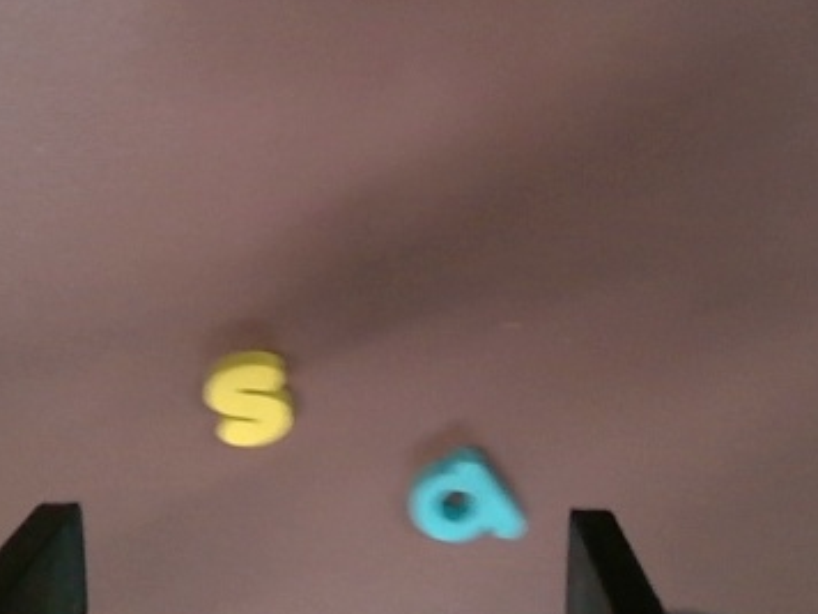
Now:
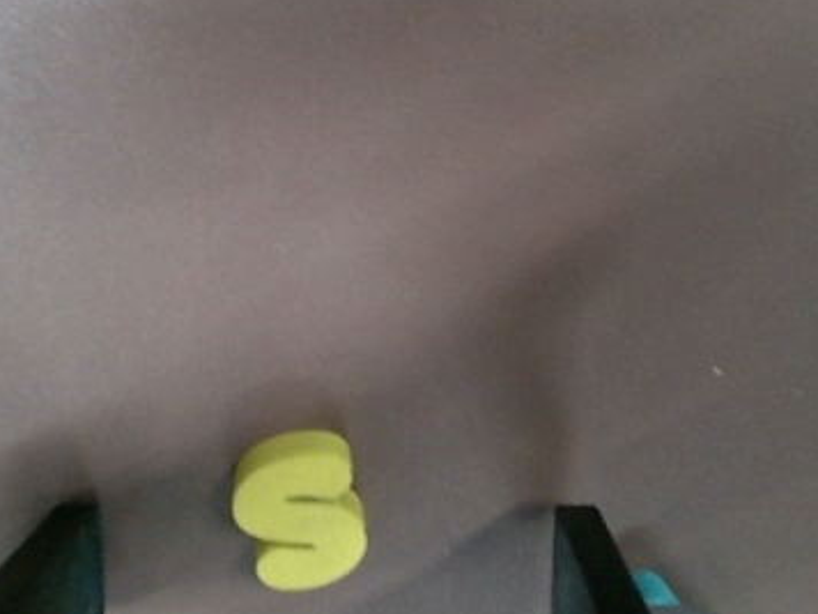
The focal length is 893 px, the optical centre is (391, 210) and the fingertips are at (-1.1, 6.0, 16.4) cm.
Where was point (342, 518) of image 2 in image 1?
[277, 405]
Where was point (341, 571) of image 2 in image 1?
[275, 437]
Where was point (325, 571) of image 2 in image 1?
[263, 436]
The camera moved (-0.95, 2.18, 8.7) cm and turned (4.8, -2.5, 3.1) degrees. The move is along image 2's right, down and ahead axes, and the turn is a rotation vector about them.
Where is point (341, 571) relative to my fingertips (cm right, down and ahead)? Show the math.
Match in image 1: (275, 437)
Lens distortion: small
Without the rotation = (275, 437) rotated by (-4.8, 2.5, -3.1) degrees = (327, 522)
Parallax in y = 522 - 571 = -49 px
Pixels from centre = 522 - 210 = 312 px
Depth = (focal length × move down - pixels from centre × move ahead) / parallax = (893 × 2.18 - 312 × 8.7) / (-49) = (1946.74 - 2714.4) / (-49) = -767.66 / (-49) = 15.7 cm
Right of the camera = (x - centre x) × depth / focal length = (341 - 391) × 15.7 / 893 = -0.9 cm
Down from the camera = (y - centre y) × depth / focal length = (571 - 210) × 15.7 / 893 = 6.3 cm
From the fingertips = (right, down, depth) - fingertips = (-0.9, 6.3, 15.7) - (-1.1, 6.0, 16.4) = (0.2, 0.3, -0.7) cm
Would closing now pinch that exact spot? yes
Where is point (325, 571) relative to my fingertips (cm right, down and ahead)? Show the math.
Match in image 1: (263, 436)
Lens distortion: small
Without the rotation = (263, 436) rotated by (-4.8, 2.5, -3.1) degrees = (314, 522)
Parallax in y = 522 - 571 = -49 px
Pixels from centre = 522 - 210 = 312 px
Depth = (focal length × move down - pixels from centre × move ahead) / parallax = (893 × 2.18 - 312 × 8.7) / (-49) = (1946.74 - 2714.4) / (-49) = -767.66 / (-49) = 15.7 cm
Right of the camera = (x - centre x) × depth / focal length = (325 - 391) × 15.7 / 893 = -1.2 cm
Down from the camera = (y - centre y) × depth / focal length = (571 - 210) × 15.7 / 893 = 6.3 cm
From the fingertips = (right, down, depth) - fingertips = (-1.2, 6.3, 15.7) - (-1.1, 6.0, 16.4) = (-0.1, 0.3, -0.7) cm
Would closing now pinch that exact spot? yes
